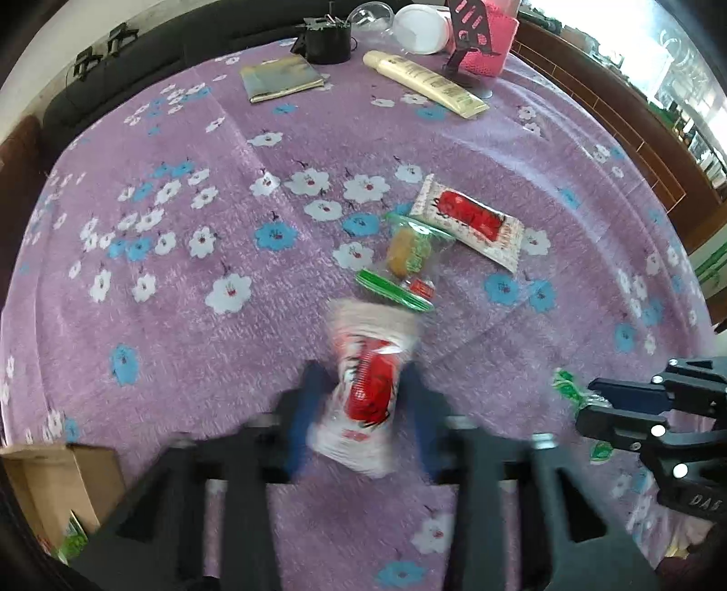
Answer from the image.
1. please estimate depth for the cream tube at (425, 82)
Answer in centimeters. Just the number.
21
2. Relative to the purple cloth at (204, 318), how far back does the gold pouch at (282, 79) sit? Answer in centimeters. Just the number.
9
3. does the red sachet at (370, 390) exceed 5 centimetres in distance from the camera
yes
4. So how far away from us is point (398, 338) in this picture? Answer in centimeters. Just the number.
12
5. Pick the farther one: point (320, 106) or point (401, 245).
point (320, 106)
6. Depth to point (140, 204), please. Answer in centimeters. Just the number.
16
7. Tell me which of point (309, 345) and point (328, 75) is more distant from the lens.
point (328, 75)
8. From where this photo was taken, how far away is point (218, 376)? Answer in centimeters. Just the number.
12
